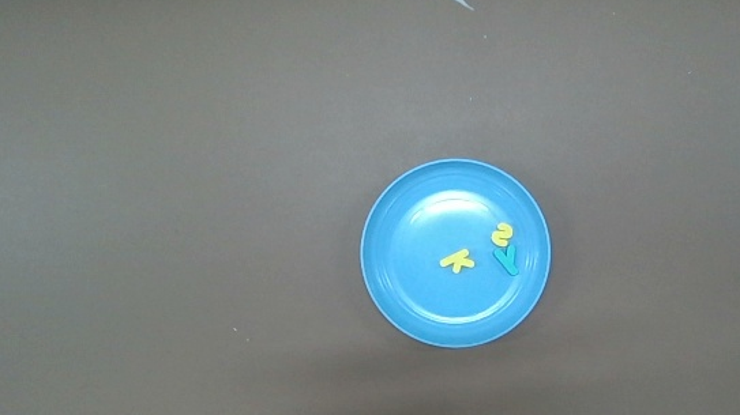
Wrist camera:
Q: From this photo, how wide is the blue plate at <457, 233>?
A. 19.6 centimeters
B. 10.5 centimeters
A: A
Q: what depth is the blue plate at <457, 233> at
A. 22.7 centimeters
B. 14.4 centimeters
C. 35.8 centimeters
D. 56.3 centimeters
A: D
